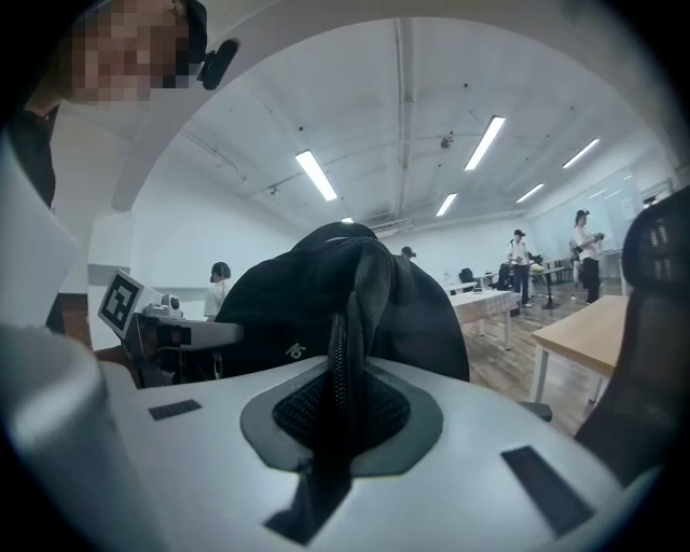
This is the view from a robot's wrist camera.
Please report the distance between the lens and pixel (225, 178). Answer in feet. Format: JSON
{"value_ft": 6.5}
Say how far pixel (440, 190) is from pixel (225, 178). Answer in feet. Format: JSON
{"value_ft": 17.9}
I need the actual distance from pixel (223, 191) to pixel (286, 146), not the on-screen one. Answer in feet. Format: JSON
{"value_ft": 4.0}
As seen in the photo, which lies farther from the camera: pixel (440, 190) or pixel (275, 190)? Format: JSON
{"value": "pixel (440, 190)"}
